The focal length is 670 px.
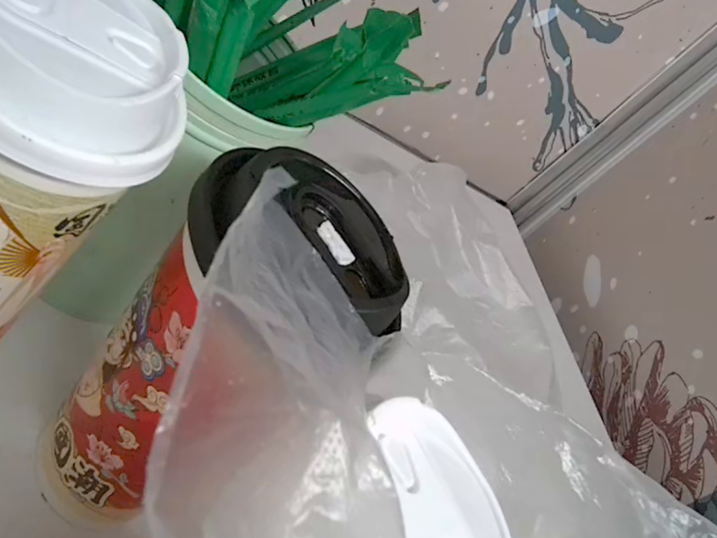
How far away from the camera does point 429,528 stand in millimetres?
185

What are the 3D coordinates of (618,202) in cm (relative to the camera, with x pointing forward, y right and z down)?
(89.7, 33.8, -8.0)

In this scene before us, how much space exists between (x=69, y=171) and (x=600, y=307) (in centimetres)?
79.4

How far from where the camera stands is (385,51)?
11.98 inches

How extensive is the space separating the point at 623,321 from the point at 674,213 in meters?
0.135

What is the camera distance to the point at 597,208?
0.918m

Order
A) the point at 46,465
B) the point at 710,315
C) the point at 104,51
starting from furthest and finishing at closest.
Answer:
the point at 710,315, the point at 46,465, the point at 104,51

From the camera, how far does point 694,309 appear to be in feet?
2.563

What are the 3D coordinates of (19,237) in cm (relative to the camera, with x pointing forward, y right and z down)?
(21.2, -10.8, -0.9)

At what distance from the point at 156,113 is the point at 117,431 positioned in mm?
119

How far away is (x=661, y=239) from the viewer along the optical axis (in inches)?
32.90

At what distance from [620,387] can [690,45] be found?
402 mm

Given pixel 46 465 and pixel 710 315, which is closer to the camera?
pixel 46 465

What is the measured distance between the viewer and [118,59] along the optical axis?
0.205 meters

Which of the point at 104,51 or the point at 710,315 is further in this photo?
the point at 710,315

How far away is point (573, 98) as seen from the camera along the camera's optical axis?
0.878 m

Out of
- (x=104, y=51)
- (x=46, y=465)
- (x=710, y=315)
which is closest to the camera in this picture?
(x=104, y=51)

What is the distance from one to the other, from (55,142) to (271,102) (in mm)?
142

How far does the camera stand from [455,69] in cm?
80.1

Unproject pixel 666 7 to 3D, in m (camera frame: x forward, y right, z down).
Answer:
(0.802, 0.356, -0.282)

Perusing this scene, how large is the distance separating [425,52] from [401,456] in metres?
0.650

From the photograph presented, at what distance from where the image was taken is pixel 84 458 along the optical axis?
0.909 feet
